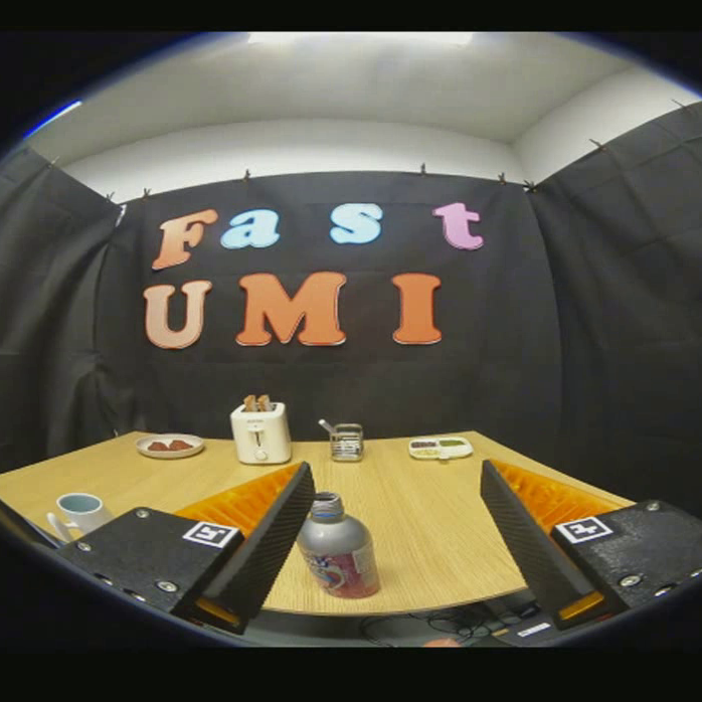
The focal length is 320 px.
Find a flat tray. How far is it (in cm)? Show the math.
Pixel: (440, 448)
Edge pixels: (408, 448), (473, 448)
Apparent span = 473 − 408 = 65 px
Actual span ≈ 21.4 cm
Depth = focal length × actual span ÷ apparent span = 320 × 21.4 ÷ 65 = 105.4 cm
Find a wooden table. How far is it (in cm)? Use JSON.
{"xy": [426, 541], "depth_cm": 45.6}
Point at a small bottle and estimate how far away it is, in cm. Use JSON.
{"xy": [338, 552], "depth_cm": 26.1}
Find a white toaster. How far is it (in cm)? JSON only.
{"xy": [261, 431], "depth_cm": 80.9}
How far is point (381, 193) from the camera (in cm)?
122.3
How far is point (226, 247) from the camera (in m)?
1.111
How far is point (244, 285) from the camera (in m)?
1.106
